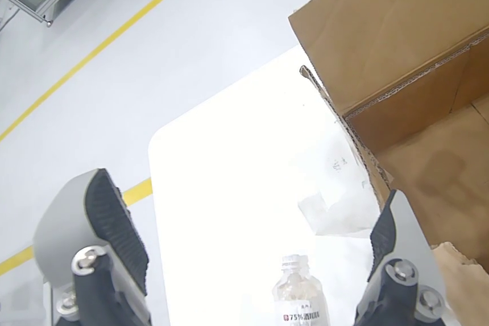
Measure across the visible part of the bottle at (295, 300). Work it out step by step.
Physical size ≈ 8.0 cm
Endpoints: (274, 304), (324, 297)
Size in pixels = √((324 − 274)² + (304 − 297)²) = 50 px
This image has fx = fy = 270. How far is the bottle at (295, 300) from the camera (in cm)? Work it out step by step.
Distance = focal length × physical size ÷ size in pixels = 270 × 8.0 ÷ 50 = 43.2 cm
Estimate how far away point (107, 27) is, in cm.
225.8
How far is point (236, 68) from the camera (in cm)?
148.4
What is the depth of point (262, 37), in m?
1.464
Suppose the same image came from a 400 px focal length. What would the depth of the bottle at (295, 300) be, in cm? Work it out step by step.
Distance = focal length × physical size ÷ size in pixels = 400 × 8.0 ÷ 50 = 64.0 cm
